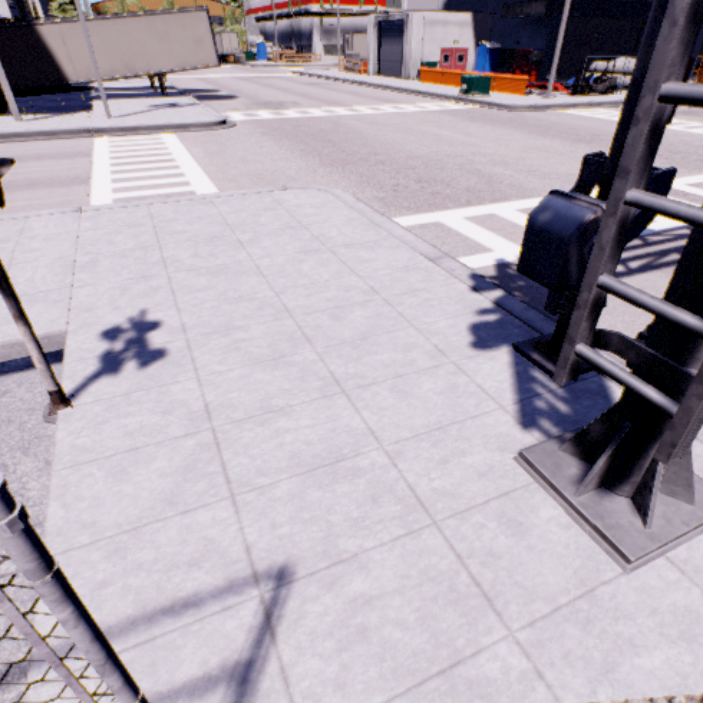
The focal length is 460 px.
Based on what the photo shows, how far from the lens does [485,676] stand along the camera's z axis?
2.37 meters

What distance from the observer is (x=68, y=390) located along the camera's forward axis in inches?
176

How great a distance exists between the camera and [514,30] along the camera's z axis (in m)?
39.9

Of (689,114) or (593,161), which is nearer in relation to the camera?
(593,161)

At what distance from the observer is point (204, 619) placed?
104 inches

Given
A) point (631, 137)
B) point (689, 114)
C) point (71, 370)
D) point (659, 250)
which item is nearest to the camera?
point (631, 137)

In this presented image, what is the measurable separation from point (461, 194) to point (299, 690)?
11068 mm

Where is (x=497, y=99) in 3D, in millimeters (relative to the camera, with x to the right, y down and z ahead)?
(8753, -15025, 28038)

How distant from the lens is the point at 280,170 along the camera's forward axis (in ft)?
44.5

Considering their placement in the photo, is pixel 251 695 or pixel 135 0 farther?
pixel 135 0

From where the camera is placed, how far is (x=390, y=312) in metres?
5.79

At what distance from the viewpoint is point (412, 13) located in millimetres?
39044

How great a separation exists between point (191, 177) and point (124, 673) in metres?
13.4

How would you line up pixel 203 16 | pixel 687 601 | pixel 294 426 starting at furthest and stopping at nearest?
pixel 203 16 > pixel 294 426 > pixel 687 601

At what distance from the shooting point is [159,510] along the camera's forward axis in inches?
130

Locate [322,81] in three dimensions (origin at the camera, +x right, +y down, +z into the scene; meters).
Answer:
(-2.76, -25.53, 44.76)

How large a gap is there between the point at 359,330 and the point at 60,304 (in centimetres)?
386

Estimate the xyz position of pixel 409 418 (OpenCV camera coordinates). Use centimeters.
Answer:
(53, 61, 412)

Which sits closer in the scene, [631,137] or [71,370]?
[631,137]

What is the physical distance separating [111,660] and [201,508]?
7.25ft

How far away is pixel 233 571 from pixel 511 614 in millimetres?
1732

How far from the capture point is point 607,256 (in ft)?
8.59

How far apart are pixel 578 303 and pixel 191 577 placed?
9.70 feet
